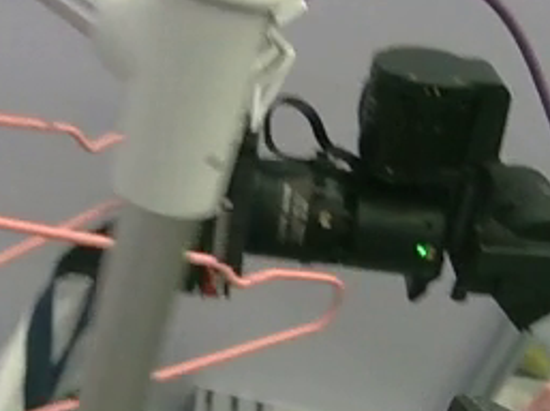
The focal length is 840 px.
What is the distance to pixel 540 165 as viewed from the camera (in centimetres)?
81.7

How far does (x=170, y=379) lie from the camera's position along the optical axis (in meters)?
0.926

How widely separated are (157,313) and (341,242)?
0.249m

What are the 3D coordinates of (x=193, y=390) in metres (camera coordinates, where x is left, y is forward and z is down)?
(0.092, 0.933, 0.210)

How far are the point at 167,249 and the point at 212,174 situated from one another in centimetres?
2.2

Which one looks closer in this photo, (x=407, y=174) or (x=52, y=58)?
(x=407, y=174)

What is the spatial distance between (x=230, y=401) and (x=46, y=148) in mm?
351

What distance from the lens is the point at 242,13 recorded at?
18.7cm

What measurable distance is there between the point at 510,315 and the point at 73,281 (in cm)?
24.6

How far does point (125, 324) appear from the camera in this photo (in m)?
0.216

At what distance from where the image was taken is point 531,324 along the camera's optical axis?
18.88 inches

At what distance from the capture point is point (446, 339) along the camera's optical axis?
92.2cm

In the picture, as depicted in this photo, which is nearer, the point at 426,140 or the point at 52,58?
the point at 426,140

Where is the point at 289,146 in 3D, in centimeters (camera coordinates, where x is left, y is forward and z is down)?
(-1.3, 79.9, -5.3)

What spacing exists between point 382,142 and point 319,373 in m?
0.549

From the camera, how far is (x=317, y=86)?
30.78 inches

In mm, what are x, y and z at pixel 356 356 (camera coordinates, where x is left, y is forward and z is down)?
(-89, 928, 168)

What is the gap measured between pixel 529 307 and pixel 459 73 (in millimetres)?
136

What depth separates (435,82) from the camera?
0.418 m

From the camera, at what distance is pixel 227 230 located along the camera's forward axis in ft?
1.457
